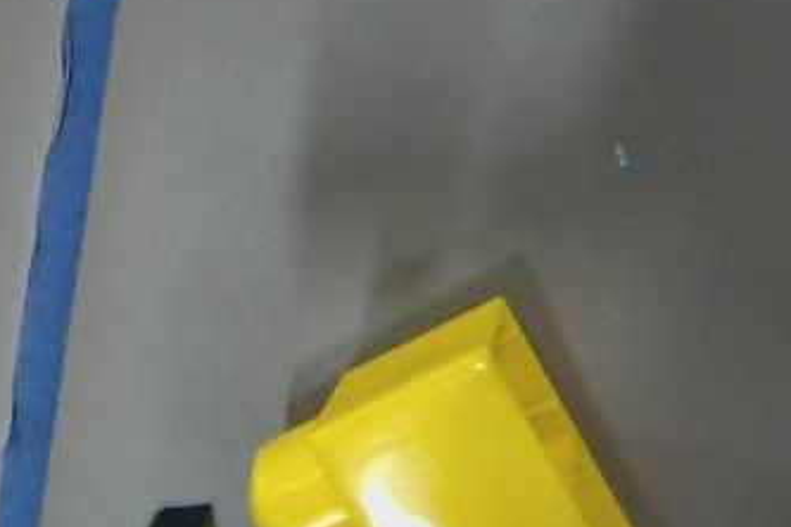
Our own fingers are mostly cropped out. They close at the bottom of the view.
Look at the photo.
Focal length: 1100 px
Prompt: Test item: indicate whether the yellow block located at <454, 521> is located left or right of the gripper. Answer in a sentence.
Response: In the photo, the yellow block located at <454, 521> is found to the left of the gripper.

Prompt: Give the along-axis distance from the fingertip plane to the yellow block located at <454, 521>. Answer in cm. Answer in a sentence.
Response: To be level with the yellow block located at <454, 521>, the gripper must still advance 1.1 cm.

